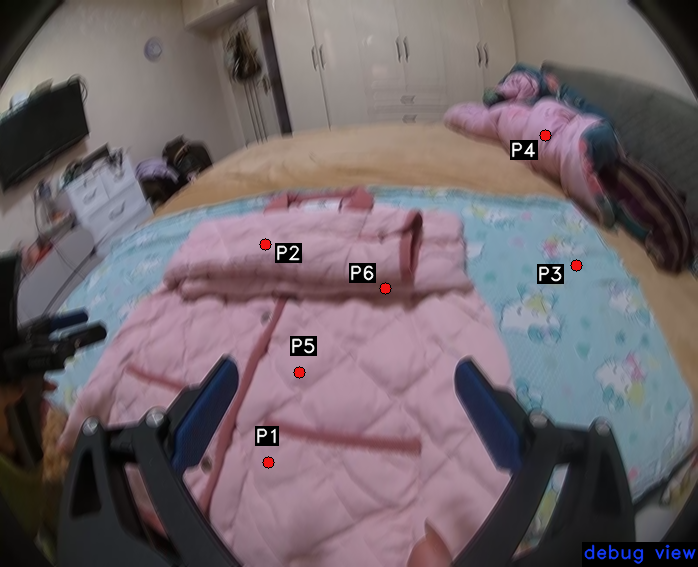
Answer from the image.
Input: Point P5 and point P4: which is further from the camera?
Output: Point P4
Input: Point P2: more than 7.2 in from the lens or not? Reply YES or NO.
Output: YES
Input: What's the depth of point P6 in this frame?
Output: ~12.9 in
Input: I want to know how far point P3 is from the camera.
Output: ~14.1 in
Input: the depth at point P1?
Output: ~7.5 in
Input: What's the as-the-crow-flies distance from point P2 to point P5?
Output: ~7.4 in
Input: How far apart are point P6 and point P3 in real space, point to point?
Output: ~15.1 in
